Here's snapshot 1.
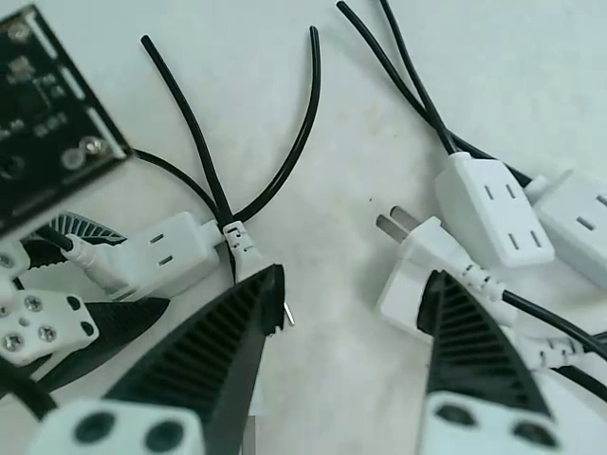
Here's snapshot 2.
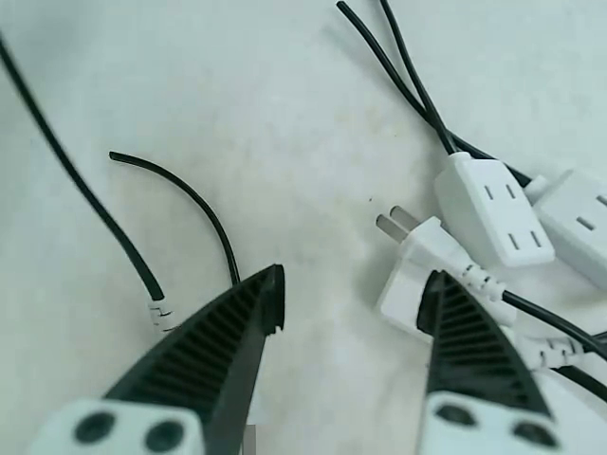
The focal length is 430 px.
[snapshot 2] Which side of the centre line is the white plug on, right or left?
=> right
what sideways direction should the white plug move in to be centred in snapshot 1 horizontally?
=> left
